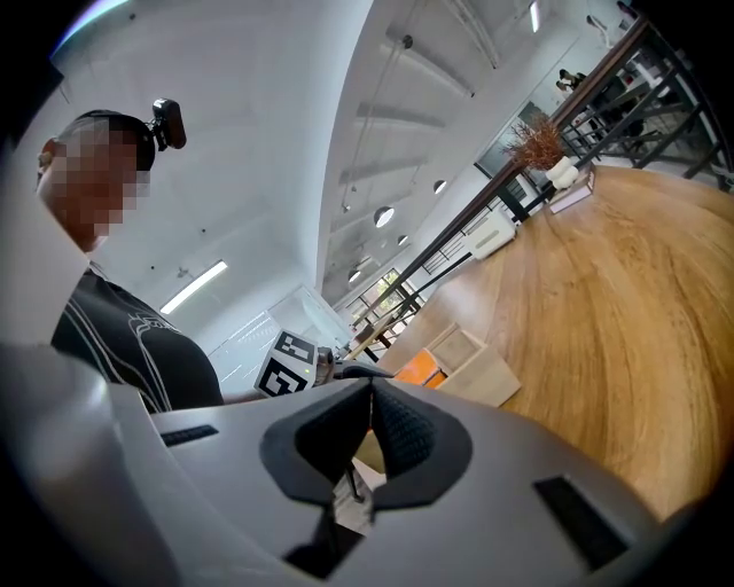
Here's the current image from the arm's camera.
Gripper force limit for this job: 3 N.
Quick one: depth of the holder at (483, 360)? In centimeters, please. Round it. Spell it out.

Sixteen centimetres

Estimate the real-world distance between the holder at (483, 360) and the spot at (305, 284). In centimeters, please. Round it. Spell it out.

Three hundred ninety centimetres

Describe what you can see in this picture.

A tilted wide-angle view from a gripper shows a long table with a wooden box on it, a person in a black shirt on the left, and a bright white room with railings behind.

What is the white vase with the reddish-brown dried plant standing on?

The vase is standing on a book.

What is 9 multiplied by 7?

It is 63.

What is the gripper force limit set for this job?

3 N

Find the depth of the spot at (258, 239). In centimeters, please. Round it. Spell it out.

Three hundred fifteen centimetres

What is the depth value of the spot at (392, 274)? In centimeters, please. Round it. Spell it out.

Six hundred fifty-six centimetres

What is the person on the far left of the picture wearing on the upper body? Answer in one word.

Shirt

